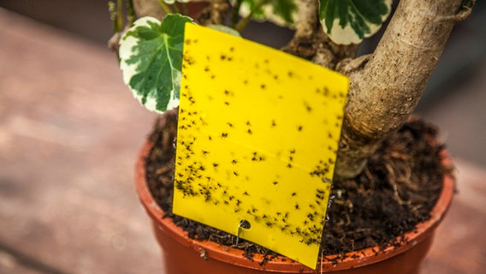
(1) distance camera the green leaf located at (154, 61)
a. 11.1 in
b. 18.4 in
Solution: b. 18.4 in
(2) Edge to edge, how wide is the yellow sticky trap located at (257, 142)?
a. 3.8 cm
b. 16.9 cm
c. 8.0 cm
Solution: c. 8.0 cm
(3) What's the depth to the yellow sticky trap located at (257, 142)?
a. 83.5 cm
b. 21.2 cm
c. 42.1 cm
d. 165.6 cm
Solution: c. 42.1 cm
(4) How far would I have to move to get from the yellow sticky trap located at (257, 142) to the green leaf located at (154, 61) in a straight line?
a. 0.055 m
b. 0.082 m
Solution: b. 0.082 m
